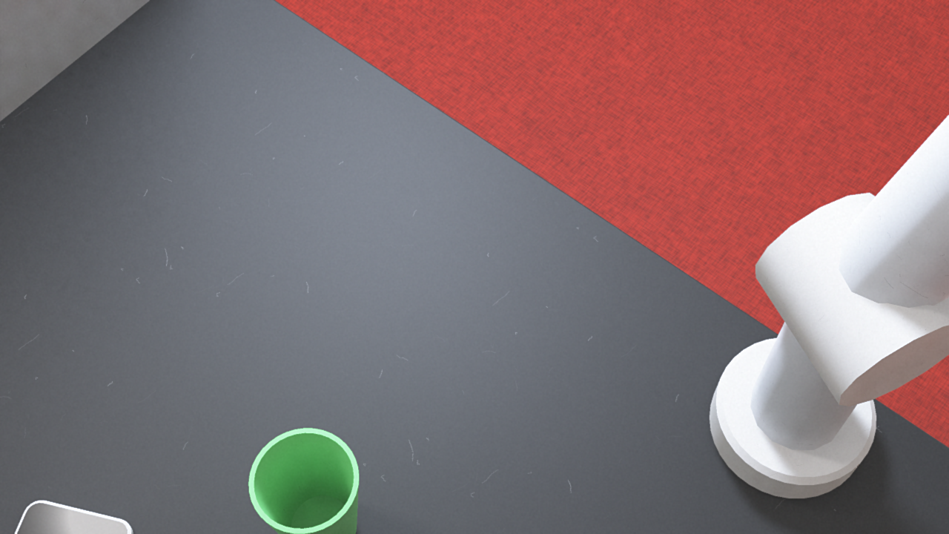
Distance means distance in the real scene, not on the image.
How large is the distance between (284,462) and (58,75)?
42.7 cm

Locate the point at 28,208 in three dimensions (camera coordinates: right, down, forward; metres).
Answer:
(-0.343, -0.045, 0.924)

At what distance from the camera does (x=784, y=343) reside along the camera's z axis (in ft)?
2.341

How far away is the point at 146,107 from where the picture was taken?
970mm

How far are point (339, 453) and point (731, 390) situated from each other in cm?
26.7

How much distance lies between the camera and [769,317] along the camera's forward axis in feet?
5.394

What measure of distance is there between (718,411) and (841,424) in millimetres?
82

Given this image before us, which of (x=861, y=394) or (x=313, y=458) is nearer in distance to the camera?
(x=861, y=394)

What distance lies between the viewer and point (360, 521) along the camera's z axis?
0.801 m

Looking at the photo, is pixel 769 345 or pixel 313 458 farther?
pixel 769 345

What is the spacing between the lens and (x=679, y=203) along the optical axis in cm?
173.5

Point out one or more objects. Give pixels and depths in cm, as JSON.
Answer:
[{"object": "cup", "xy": [306, 483], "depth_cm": 78.7}]

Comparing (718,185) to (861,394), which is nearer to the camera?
(861,394)

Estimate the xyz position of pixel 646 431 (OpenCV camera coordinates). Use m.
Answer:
(0.119, 0.114, 0.831)

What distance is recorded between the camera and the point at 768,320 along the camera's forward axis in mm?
1641

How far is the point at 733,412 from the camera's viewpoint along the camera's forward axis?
80.0 centimetres

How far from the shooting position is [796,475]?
778 mm

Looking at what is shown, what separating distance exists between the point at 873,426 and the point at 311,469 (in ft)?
1.217
